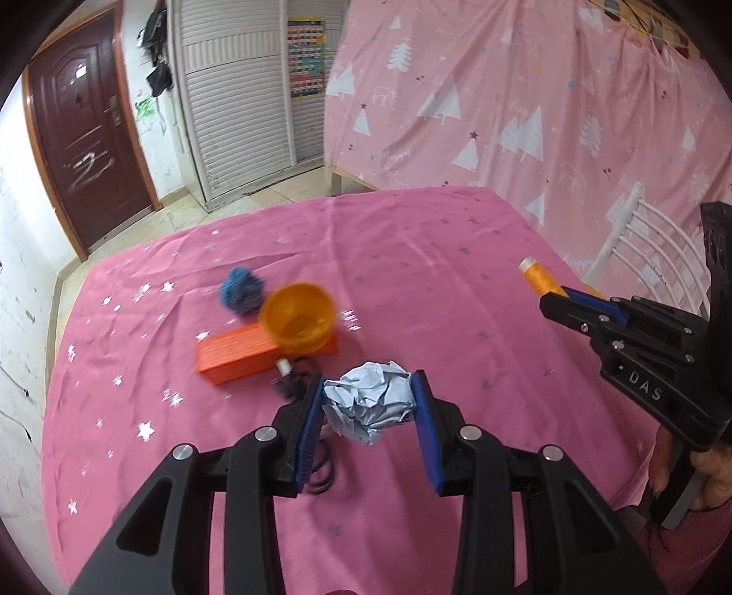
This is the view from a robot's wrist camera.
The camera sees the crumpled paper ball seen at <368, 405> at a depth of 0.104 meters.
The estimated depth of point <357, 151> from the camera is 1.335 meters.
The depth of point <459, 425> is 0.081 meters.
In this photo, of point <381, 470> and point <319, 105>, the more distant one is point <319, 105>.
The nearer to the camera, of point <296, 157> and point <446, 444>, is point <446, 444>.
